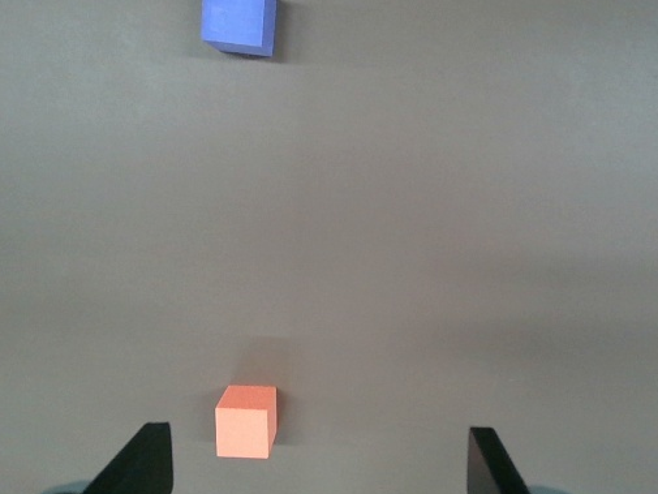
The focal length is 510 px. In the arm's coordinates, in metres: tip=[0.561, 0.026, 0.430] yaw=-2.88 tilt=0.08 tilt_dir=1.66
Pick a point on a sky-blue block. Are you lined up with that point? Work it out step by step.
Sky-blue block: pixel (240, 5)
Where the gripper would land: (349, 233)
Gap right in the image ≈ -0.100 m
Gap up in the image ≈ 0.232 m
Image right, in the arm's axes = (cos(yaw), sin(yaw)) = (cos(-2.88), sin(-2.88)) = (-0.966, -0.259)
Image up, in the arm's axes = (-sin(yaw), cos(yaw)) = (0.259, -0.966)
Move = gap right * image right + gap up * image up = -0.100 * (-0.966, -0.259) + 0.232 * (0.259, -0.966) = (0.157, -0.198) m
Target = tip + move = (0.561, 0.026) + (0.157, -0.198) = (0.718, -0.172) m
Distance to move = sqrt(0.157^2 + (-0.198)^2) = 0.253 m
Lined up (within 0.02 m)? 0.253 >= 0.02, so no
